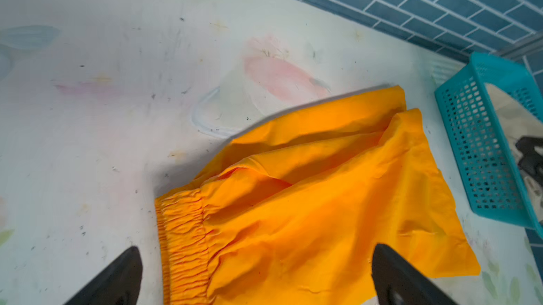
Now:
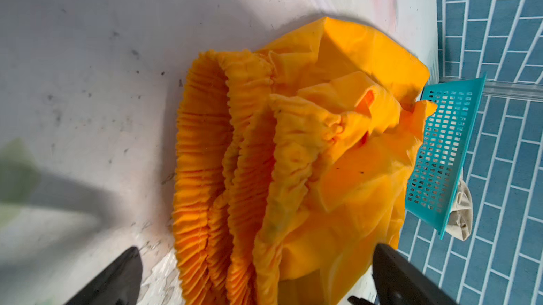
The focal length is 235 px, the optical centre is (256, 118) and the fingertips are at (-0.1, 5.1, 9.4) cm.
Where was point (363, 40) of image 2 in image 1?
[271, 129]
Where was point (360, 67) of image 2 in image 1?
[271, 144]
